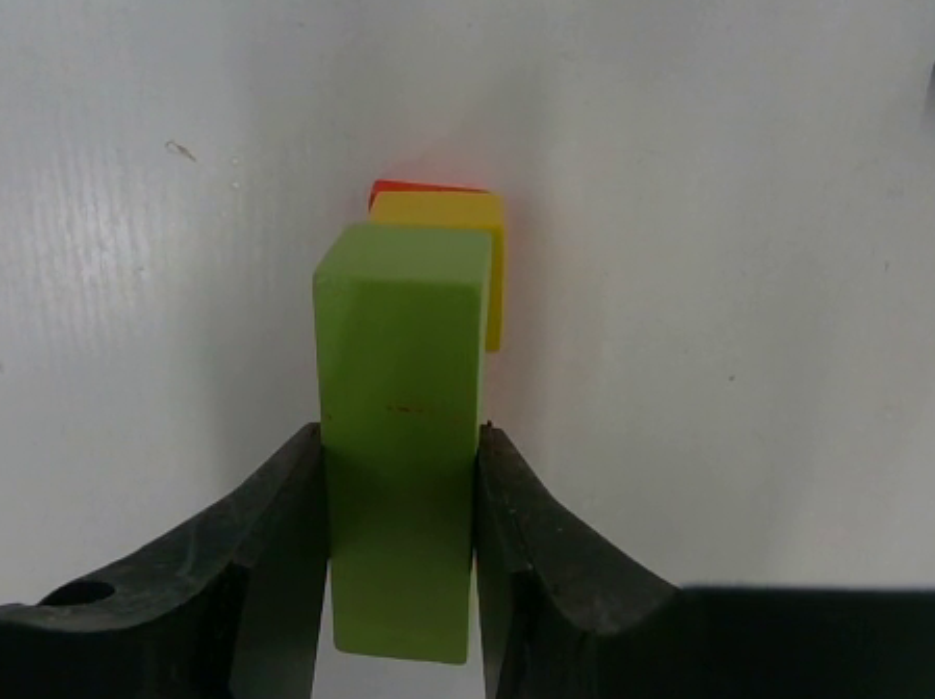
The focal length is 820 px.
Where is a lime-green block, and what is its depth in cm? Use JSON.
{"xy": [400, 292], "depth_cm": 11.4}
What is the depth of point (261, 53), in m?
0.166
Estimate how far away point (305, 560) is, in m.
0.112
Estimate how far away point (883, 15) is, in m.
0.161
